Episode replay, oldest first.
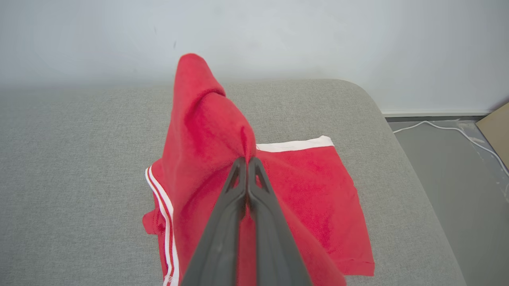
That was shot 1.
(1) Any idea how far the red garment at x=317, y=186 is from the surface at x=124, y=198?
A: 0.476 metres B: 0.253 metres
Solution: B
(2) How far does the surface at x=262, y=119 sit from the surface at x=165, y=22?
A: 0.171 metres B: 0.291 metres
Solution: B
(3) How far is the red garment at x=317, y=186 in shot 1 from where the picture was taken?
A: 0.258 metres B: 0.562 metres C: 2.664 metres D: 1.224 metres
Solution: A
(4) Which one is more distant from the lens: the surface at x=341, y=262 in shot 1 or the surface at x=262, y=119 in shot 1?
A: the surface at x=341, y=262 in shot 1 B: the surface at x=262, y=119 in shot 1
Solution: B
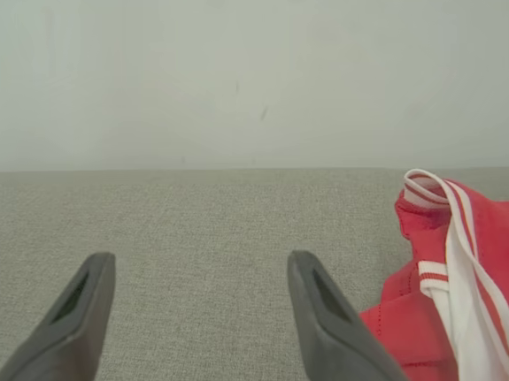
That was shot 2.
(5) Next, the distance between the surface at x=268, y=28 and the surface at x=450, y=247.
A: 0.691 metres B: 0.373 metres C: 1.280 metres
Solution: B
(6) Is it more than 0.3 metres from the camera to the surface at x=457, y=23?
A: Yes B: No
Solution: A
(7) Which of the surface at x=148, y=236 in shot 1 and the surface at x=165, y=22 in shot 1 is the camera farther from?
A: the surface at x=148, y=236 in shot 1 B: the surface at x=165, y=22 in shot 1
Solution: B
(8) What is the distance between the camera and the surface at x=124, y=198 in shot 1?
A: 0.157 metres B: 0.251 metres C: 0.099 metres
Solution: B
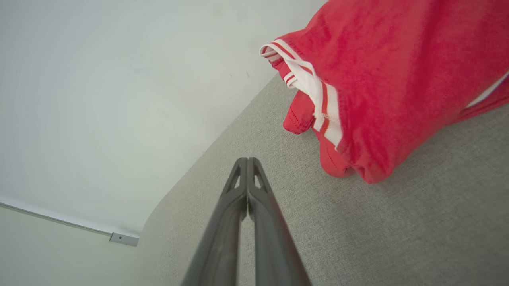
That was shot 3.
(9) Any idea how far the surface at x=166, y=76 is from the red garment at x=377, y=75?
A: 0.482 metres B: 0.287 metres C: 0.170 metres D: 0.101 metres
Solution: A
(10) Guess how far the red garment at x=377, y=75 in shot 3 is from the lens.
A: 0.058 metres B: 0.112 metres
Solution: B
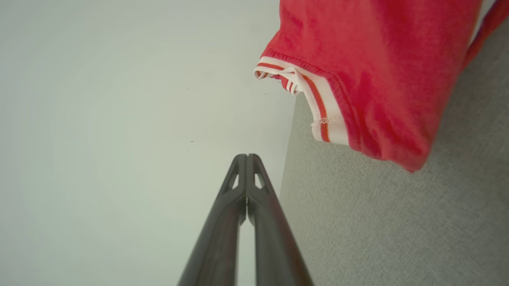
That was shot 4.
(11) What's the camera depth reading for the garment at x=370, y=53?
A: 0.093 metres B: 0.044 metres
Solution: A
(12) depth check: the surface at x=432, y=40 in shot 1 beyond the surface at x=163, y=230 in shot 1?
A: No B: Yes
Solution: B
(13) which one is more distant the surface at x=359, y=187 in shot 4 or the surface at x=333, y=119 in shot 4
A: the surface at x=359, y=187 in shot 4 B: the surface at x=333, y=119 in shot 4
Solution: A
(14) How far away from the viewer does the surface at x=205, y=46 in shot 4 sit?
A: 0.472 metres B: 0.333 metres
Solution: A
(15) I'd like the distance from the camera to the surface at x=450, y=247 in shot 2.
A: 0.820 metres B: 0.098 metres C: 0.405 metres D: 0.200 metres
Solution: D
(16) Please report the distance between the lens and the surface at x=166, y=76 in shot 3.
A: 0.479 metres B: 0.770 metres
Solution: A
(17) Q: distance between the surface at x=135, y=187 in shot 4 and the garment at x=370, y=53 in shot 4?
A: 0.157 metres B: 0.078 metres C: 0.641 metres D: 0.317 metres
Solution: C
